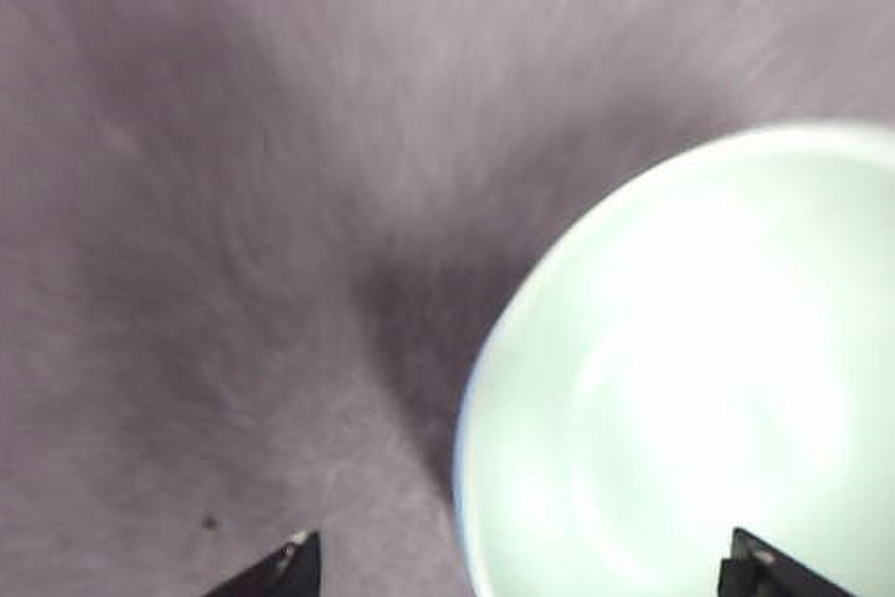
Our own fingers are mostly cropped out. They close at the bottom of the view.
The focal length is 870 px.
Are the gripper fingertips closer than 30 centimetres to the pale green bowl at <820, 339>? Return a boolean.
true
